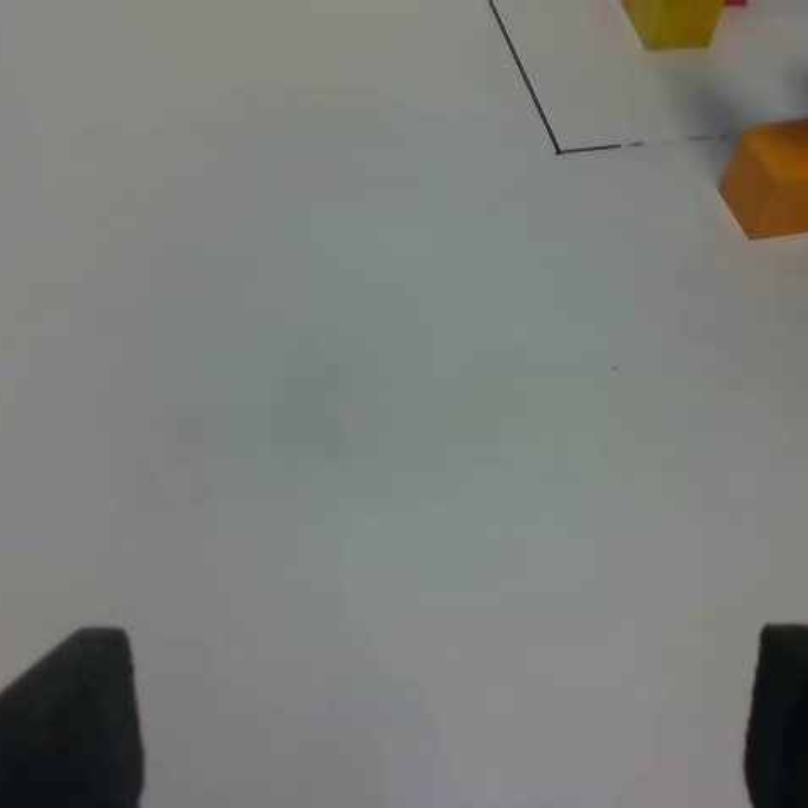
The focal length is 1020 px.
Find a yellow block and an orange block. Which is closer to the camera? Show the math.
Yellow block: pixel (667, 24), depth ≈ 58.8 cm
Orange block: pixel (786, 175), depth ≈ 48.1 cm
Compare the depths: 48.1 < 58.8
Answer: orange block
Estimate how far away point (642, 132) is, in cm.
55.2
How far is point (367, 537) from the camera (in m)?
0.399
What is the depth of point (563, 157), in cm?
53.6
